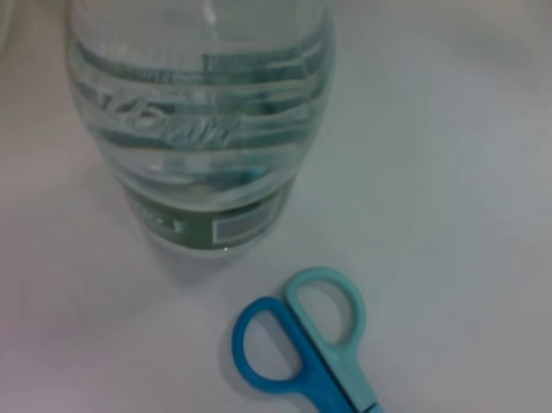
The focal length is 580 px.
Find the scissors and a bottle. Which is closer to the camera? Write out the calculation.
Scissors: at (330, 378), depth ≈ 21.7 cm
Bottle: at (199, 51), depth ≈ 10.8 cm
Comparison: 10.8 < 21.7
Answer: bottle
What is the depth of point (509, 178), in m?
0.254
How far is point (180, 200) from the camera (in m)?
0.143
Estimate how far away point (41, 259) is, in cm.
21.8
